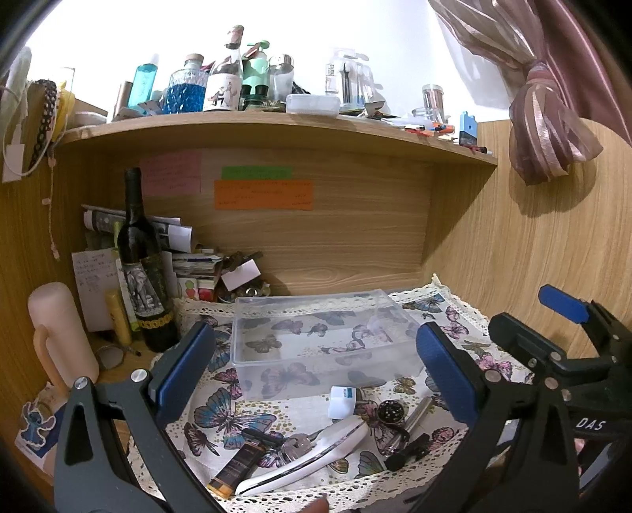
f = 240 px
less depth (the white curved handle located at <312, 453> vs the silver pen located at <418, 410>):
the white curved handle
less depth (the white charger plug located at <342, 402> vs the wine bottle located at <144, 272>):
the white charger plug
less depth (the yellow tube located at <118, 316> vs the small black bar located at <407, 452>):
the small black bar
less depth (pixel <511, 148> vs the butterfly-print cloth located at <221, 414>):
the butterfly-print cloth located at <221, 414>
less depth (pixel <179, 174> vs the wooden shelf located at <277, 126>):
the wooden shelf located at <277, 126>
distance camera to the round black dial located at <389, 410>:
24.0 cm
